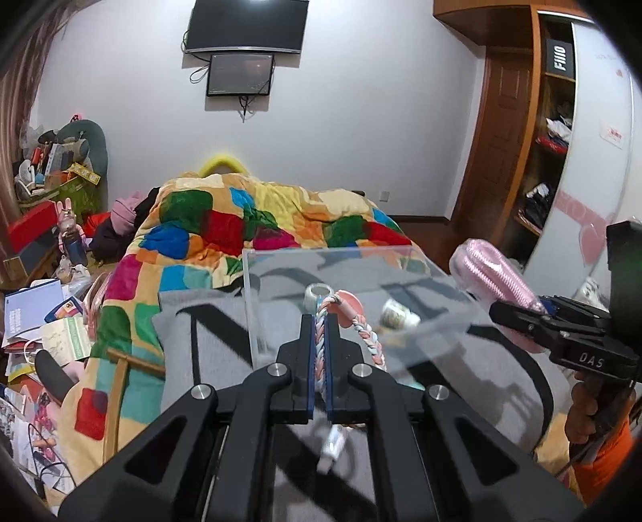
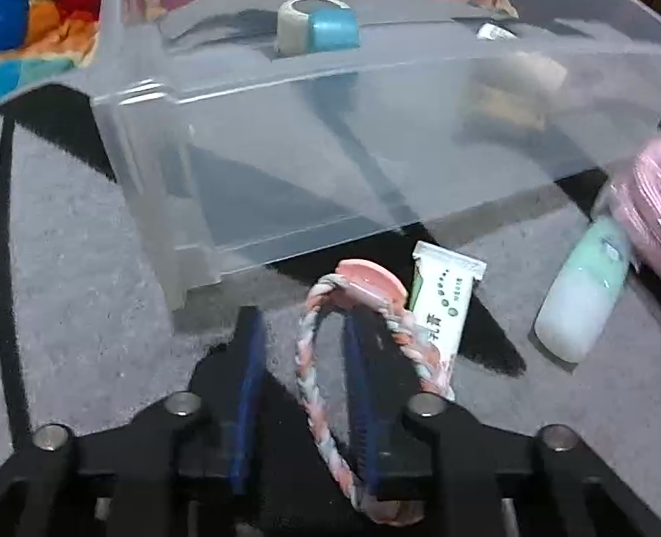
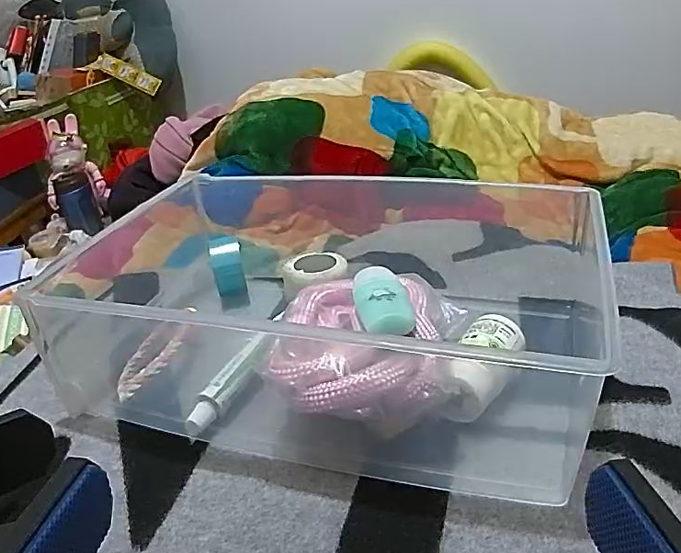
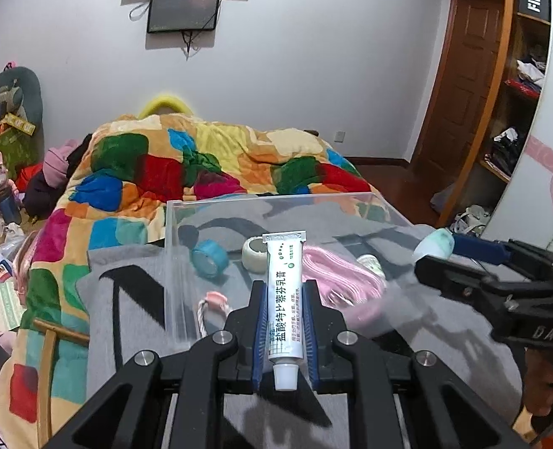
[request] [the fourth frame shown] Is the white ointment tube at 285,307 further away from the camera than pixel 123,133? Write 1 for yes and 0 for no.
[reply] 0
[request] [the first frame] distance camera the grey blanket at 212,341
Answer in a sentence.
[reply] The grey blanket at 212,341 appears at a camera distance of 25.0 centimetres.
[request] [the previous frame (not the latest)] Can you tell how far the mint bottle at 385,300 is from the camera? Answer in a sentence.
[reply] From where the picture was taken, the mint bottle at 385,300 is about 24.6 centimetres away.
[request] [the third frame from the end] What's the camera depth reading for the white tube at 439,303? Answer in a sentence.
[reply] The estimated depth of the white tube at 439,303 from the camera is 12.5 centimetres.
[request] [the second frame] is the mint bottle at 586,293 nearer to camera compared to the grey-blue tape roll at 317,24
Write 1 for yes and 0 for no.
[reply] 1
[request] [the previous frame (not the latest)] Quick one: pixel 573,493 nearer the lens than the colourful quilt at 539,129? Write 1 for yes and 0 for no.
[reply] 1
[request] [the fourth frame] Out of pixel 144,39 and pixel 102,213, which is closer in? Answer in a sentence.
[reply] Between pixel 144,39 and pixel 102,213, the one that comes first in depth is pixel 102,213.
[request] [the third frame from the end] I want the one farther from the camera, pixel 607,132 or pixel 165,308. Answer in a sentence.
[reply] Of pixel 607,132 and pixel 165,308, the more remote from the camera is pixel 607,132.
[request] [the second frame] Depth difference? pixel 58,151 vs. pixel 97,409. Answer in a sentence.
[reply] The distance from the camera to pixel 58,151 exceeds that to pixel 97,409 by 5.1 centimetres.
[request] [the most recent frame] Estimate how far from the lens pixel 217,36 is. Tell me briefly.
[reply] The camera sees pixel 217,36 at a depth of 120.0 centimetres.
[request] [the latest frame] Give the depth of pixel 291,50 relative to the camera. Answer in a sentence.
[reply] From the look of it, pixel 291,50 is 139.7 centimetres from the camera.
